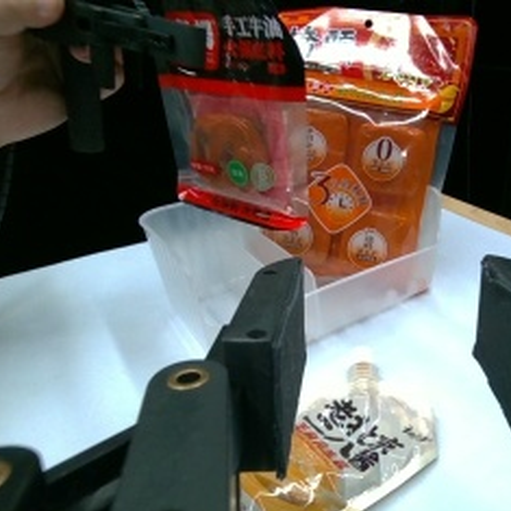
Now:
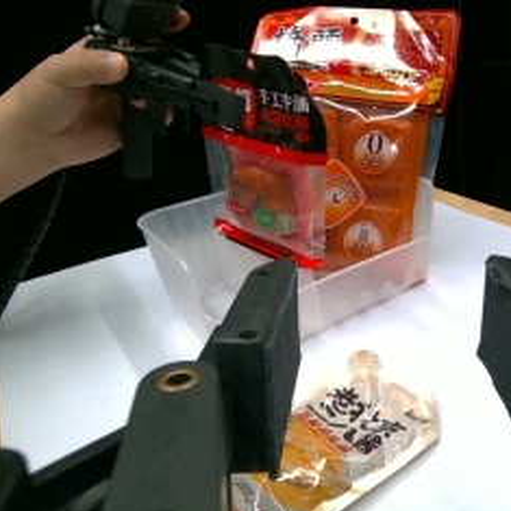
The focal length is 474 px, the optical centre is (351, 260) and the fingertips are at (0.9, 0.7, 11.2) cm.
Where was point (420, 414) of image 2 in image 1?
[419, 431]
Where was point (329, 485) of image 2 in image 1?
[323, 503]
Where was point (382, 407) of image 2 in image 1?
[380, 421]
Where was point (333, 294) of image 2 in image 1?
[335, 302]
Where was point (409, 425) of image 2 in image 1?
[408, 442]
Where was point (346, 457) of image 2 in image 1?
[342, 474]
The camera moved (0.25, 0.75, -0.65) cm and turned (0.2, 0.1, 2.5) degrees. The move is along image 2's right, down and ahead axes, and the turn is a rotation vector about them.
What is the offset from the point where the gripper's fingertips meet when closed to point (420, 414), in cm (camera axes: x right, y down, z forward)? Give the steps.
Same point in image 1: (419, 431)
Lens distortion: small
Corrected for the turn = (419, 431) rotated by (-0.2, -0.1, -2.5) degrees = (426, 430)
Shift in y = 430 - 414 = 16 px
Pixels from centre = 430 - 260 = 170 px
Depth = (focal length * move down - pixels from centre * move ahead) / shift = (474 * 0.75 - 170 * (-0.65)) / 16 = (355.5 - (-110.5)) / 16 = 466 / 16 = 29.1 cm
Right of the camera = (x - centre x) * depth / focal length = (420 - 351) * 29.1 / 474 = 4.2 cm
Down from the camera = (y - centre y) * depth / focal length = (414 - 260) * 29.1 / 474 = 9.5 cm
From the fingertips = (right, down, depth) - fingertips = (4.2, 9.5, 29.1) - (0.9, 0.7, 11.2) = (3.3, 8.8, 17.9) cm
Between the fingers? no
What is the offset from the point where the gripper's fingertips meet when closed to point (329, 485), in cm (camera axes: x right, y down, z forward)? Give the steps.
Same point in image 1: (323, 503)
Lens distortion: small
Corrected for the turn = (323, 503) rotated by (-0.2, -0.1, -2.5) degrees = (333, 506)
Shift in y = 506 - 485 = 21 px
Pixels from centre = 506 - 260 = 246 px
Depth = (focal length * move down - pixels from centre * move ahead) / shift = (474 * 0.75 - 246 * (-0.65)) / 21 = (355.5 - (-159.9)) / 21 = 515.4 / 21 = 24.5 cm
Right of the camera = (x - centre x) * depth / focal length = (329 - 351) * 24.5 / 474 = -1.1 cm
Down from the camera = (y - centre y) * depth / focal length = (485 - 260) * 24.5 / 474 = 11.6 cm
From the fingertips = (right, down, depth) - fingertips = (-1.1, 11.6, 24.5) - (0.9, 0.7, 11.2) = (-2.0, 10.9, 13.3) cm
Between the fingers? no
